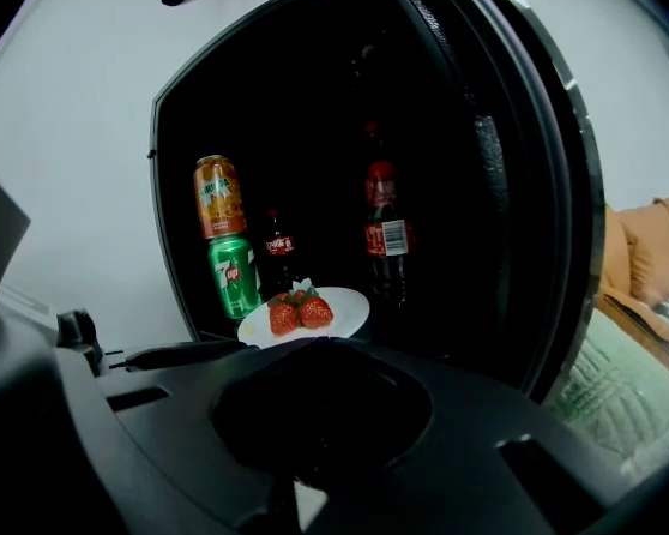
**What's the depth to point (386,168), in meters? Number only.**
0.157

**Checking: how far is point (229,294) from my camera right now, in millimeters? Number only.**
216

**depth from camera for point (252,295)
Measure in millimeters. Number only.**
231

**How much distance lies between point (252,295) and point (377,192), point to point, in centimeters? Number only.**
20.0

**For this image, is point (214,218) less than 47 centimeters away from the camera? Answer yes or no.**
yes

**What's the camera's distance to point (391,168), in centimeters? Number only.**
15.7

